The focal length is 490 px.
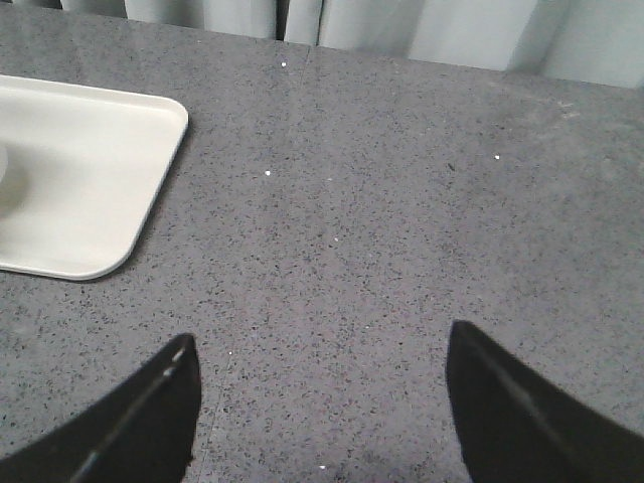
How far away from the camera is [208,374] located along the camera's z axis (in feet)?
1.102

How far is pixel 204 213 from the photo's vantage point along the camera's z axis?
42.6cm

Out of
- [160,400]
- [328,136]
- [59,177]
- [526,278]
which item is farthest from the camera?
[328,136]

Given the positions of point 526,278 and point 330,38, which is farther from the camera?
point 330,38

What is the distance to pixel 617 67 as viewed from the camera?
0.612m

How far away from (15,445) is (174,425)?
27.2 cm

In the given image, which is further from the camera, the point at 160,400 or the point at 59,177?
the point at 59,177

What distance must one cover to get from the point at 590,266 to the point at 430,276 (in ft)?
0.464

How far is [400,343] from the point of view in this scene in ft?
1.191

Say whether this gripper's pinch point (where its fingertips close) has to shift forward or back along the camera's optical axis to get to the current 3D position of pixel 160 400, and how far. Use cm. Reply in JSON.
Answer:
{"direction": "back", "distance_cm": 2.8}

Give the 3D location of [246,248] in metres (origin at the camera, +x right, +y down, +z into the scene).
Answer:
(-0.060, 0.015, 0.407)

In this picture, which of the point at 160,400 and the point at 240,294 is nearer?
the point at 160,400

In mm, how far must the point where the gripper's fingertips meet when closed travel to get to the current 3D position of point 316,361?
240

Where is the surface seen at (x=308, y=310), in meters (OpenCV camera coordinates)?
(-0.008, 0.061, 0.374)

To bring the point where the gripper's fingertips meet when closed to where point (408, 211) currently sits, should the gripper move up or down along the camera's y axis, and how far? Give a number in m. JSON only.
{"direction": "up", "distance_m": 0.048}

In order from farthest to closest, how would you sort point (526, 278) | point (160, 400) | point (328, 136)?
point (328, 136), point (526, 278), point (160, 400)

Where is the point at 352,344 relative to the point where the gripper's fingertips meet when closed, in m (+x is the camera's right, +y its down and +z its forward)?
(0.021, 0.051, 0.243)

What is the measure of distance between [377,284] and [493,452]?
30.5cm

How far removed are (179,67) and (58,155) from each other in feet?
0.579

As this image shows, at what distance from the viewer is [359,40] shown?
2.059ft

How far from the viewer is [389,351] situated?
0.358 metres

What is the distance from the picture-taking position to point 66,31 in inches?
23.26

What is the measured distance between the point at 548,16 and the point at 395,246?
0.368 m

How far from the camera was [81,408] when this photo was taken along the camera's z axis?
1.035 feet

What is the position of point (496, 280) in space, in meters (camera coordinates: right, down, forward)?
(0.145, 0.041, 0.407)

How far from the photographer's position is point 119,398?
0.084 m

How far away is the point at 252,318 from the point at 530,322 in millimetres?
213
